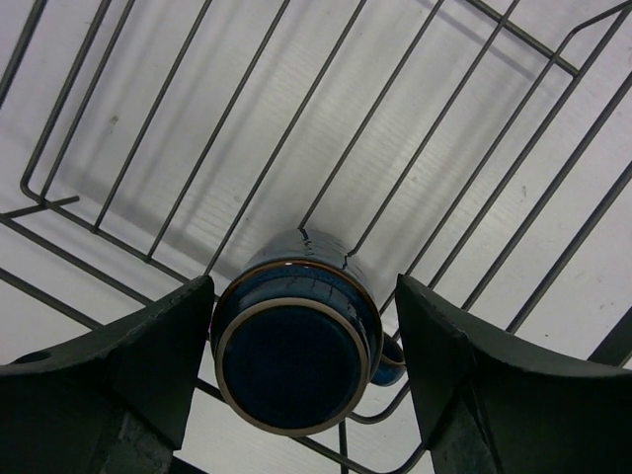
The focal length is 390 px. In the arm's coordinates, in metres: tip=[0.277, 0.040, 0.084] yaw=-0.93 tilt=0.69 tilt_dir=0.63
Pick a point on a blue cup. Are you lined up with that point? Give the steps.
Blue cup: at (299, 343)
Spot straight below the gripper: (300, 303)
Offset right in the picture ~ 0.000 m
Offset up in the picture ~ -0.003 m
Picture right, in the arm's axes = (cos(yaw), sin(yaw)) = (cos(-0.93), sin(-0.93)) = (0.598, -0.802)
Picture up, in the arm's axes = (-sin(yaw), cos(yaw)) = (0.802, 0.598)
Move = offset right * picture right + offset up * picture up = 0.000 * (0.598, -0.802) + (-0.003) * (0.802, 0.598) = (-0.002, -0.002) m
New position = tip + move = (0.277, 0.040) + (-0.002, -0.002) = (0.275, 0.038) m
Distance to move = sqrt((-0.002)**2 + (-0.002)**2) = 0.003 m
Lined up (within 0.02 m)? 0.003 < 0.02, so yes
